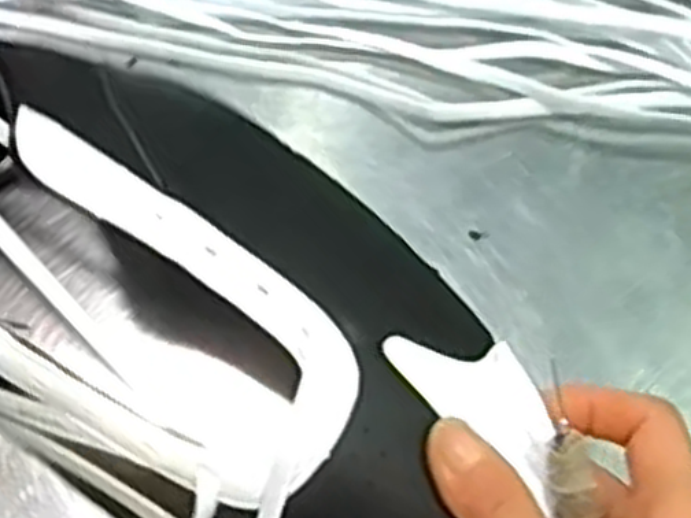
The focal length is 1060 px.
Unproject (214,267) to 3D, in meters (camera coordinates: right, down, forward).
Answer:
(-0.039, 0.003, 0.313)

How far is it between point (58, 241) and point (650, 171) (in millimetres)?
229

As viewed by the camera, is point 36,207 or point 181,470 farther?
point 36,207

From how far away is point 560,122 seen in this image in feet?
1.381

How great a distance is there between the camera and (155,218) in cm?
31.2

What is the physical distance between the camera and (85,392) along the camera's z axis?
31.1 centimetres

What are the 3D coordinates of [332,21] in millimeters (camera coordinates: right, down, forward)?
(-5, -96, 435)

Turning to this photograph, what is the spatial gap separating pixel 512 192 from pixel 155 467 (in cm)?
17.9

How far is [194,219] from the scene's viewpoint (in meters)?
0.316

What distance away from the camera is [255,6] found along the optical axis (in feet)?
1.445

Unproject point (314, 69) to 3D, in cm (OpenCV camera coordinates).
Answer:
(-1.2, -7.6, 43.0)

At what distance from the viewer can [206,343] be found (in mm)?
392

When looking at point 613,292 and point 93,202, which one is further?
point 613,292

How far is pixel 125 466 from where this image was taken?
32.2 cm

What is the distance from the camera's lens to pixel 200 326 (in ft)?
1.291

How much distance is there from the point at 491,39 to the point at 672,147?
82mm

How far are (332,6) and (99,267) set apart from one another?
0.142m

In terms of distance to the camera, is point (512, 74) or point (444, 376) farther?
point (512, 74)

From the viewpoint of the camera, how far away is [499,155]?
1.368 feet

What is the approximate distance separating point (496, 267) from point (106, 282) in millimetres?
148

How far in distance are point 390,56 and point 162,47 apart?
9.2 centimetres
